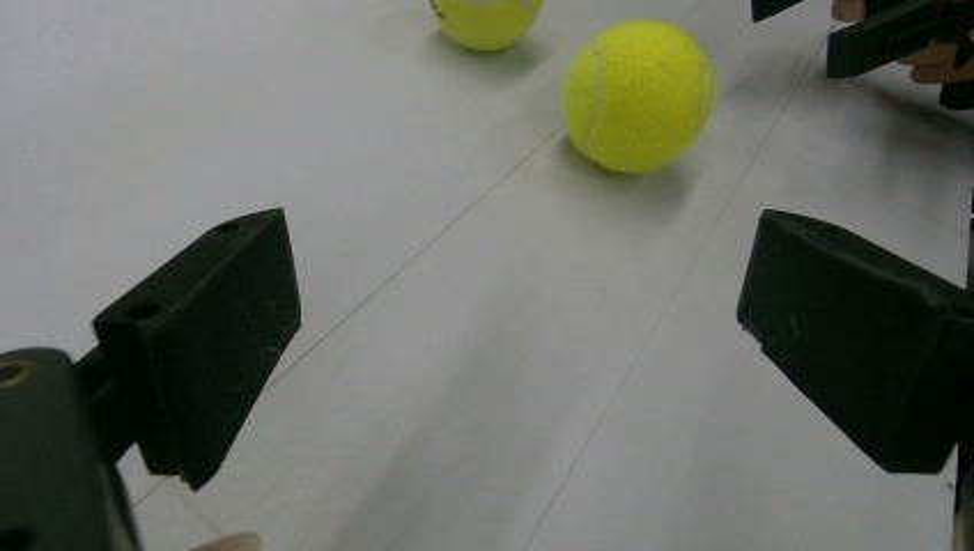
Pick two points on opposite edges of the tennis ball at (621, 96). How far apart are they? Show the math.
True span ≈ 6.3 cm
Opposite edges: (563, 96), (713, 96)
Span in the image = 713 - 563 = 150 px
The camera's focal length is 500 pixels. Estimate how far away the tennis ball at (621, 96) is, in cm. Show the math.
Distance from the camera = focal length * true span / span in the image = 500 * 6.3 / 150 = 21.0 cm
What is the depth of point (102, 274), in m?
0.176
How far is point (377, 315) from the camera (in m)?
0.181
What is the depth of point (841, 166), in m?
0.281
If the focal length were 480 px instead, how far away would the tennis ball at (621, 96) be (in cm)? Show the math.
Distance from the camera = focal length * true span / span in the image = 480 * 6.3 / 150 = 20.2 cm
